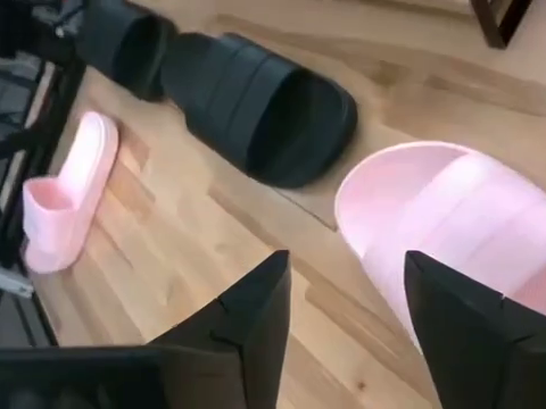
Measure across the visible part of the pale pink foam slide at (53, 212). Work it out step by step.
Real size ≈ 24.0 cm
Opposite edges: (33, 269), (91, 111)
Apparent size = √((91 - 33)² + (269 - 111)²) = 168 px
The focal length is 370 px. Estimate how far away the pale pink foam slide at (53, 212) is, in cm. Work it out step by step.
Depth = focal length × real size / apparent size = 370 × 24.0 / 168 = 52.9 cm
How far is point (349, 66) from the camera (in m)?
0.293
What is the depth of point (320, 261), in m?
0.284
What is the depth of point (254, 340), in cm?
6.7
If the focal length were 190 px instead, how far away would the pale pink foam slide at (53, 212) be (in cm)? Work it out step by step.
Depth = focal length × real size / apparent size = 190 × 24.0 / 168 = 27.1 cm
